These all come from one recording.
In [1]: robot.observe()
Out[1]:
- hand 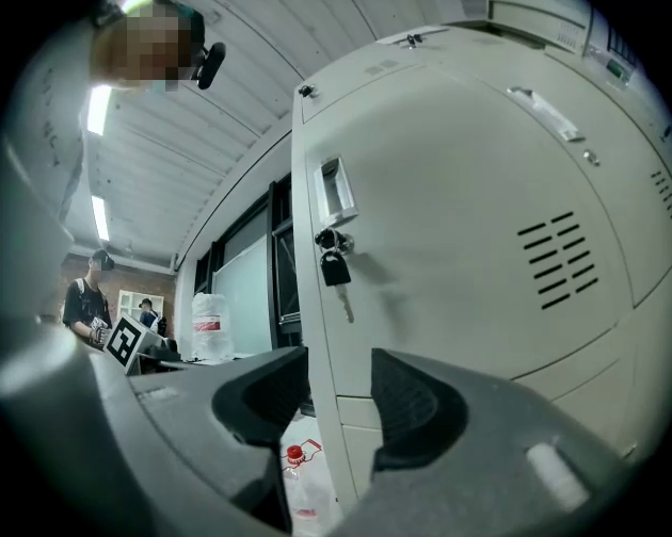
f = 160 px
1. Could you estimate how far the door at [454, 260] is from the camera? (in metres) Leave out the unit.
0.104
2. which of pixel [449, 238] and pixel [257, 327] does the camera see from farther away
pixel [257, 327]
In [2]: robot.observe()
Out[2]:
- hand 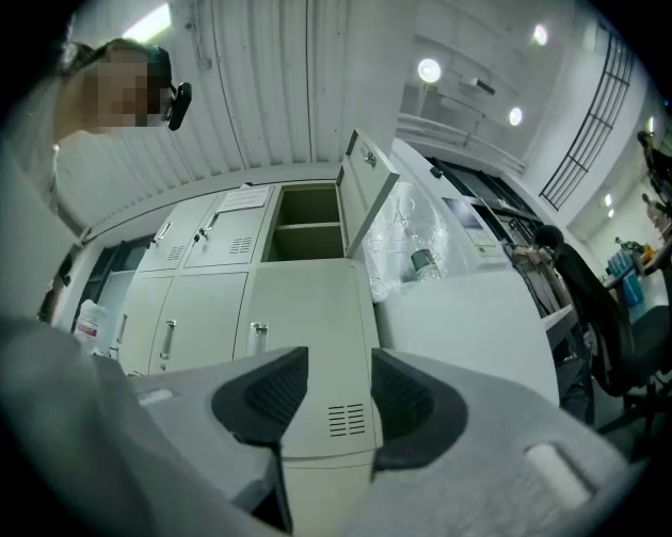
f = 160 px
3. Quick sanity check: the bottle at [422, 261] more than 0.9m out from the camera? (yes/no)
No.
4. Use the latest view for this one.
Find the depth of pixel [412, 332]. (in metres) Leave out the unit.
0.289
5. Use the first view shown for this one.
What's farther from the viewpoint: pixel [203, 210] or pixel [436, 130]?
pixel [203, 210]
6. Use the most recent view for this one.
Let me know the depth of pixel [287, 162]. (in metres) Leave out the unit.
1.507
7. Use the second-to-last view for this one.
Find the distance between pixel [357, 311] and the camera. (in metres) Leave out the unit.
0.138
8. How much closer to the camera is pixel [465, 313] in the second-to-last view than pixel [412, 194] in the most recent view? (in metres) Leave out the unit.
0.662
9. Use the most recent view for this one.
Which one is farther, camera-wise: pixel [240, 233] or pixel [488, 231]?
pixel [488, 231]
